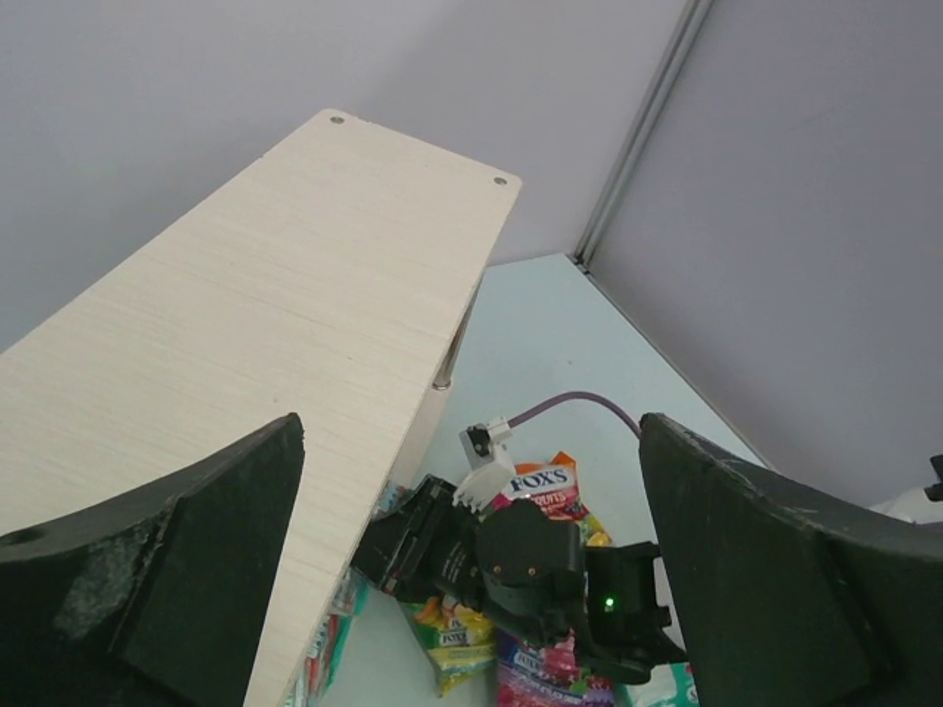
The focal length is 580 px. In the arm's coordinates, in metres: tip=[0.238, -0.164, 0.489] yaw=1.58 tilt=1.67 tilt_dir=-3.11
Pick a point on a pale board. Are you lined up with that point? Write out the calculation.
Pale board: pixel (310, 293)
Spot straight below the gripper: (399, 618)
Offset right in the picture ≈ -0.073 m
Offset up in the picture ≈ 0.191 m
Picture right, in the arm's axes = (cos(yaw), sin(yaw)) = (cos(1.58), sin(1.58)) = (-0.009, 1.000)
Picture up, in the arm's axes = (-sin(yaw), cos(yaw)) = (-1.000, -0.009)
Move = offset right × picture right + offset up × picture up = -0.073 × (-0.009, 1.000) + 0.191 × (-1.000, -0.009) = (-0.190, -0.075) m
Goal = tip + move = (0.238, -0.164) + (-0.190, -0.075) = (0.048, -0.239) m
Distance to move = √((-0.190)² + (-0.075)²) = 0.204 m
Lined up (within 0.02 m)? 0.204 ≥ 0.02, so no
